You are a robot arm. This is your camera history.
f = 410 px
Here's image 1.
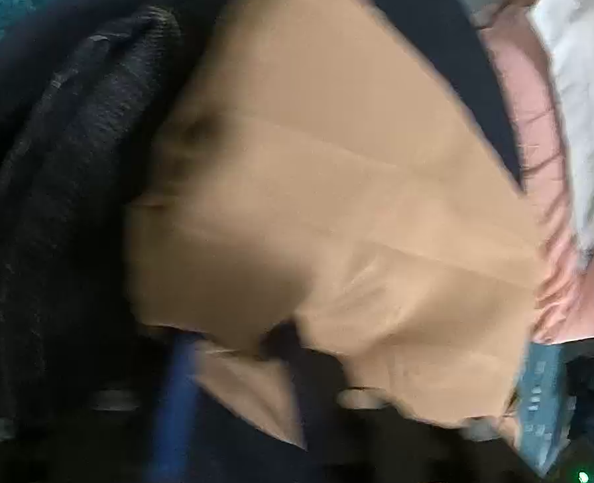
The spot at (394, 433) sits 3.1 in from the camera.
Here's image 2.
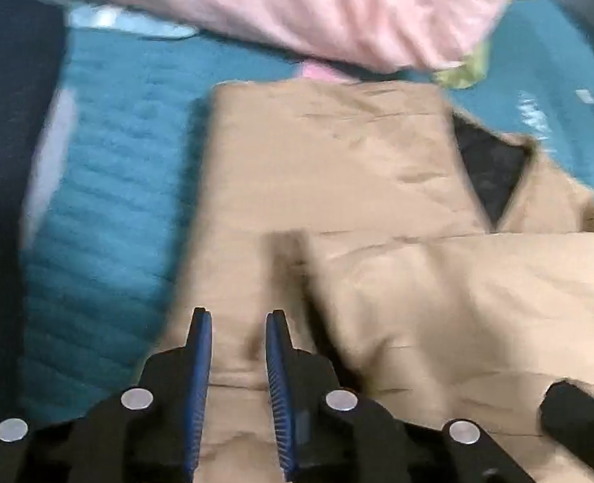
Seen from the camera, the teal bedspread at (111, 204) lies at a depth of 9.6 in.
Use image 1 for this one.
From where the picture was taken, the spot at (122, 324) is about 4.8 in away.
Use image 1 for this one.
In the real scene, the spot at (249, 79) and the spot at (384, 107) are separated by 1.8 in, point to point.
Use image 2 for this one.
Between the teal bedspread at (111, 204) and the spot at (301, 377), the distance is 8.0 in.
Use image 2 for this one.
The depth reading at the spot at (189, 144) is 10.9 in.
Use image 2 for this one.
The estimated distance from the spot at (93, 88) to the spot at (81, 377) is 8.4 in.
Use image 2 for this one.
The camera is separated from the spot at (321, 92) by 11.5 in.
